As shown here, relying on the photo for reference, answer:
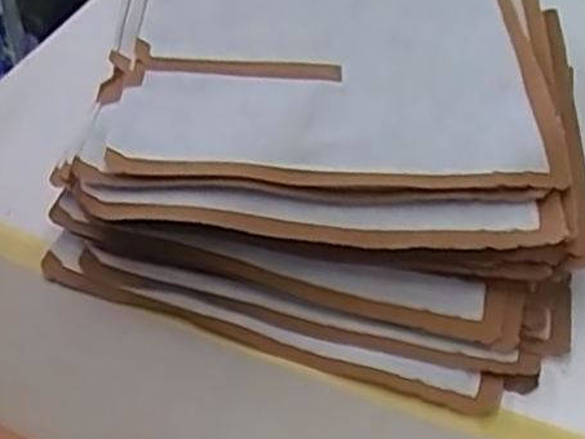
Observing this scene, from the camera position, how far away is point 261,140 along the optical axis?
35.0 cm

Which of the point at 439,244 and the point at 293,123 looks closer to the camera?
the point at 439,244

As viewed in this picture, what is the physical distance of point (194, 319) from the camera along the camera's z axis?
0.331 m

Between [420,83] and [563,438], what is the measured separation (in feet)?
0.546

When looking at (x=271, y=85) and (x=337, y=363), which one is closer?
(x=337, y=363)

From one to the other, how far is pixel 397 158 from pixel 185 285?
0.103 meters

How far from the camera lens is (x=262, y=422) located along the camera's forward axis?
1.023 feet

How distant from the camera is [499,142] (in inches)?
13.17

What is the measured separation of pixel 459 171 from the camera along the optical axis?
1.087 feet

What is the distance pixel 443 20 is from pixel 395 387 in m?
0.198

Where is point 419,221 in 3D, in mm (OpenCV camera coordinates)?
(51, 1, 326)

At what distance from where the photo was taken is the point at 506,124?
34.2 centimetres

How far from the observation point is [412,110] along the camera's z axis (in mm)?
359

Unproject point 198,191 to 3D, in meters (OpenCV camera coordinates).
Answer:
(-0.038, -0.011, 0.326)

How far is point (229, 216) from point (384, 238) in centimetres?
6.2

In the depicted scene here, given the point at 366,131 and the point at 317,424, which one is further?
the point at 366,131

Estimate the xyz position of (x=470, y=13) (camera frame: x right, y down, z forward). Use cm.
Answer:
(9.4, -10.8, 41.1)

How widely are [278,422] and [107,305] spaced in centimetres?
8.4

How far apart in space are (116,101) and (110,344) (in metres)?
0.107

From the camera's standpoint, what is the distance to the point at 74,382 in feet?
1.047

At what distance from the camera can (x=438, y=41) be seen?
0.398 metres
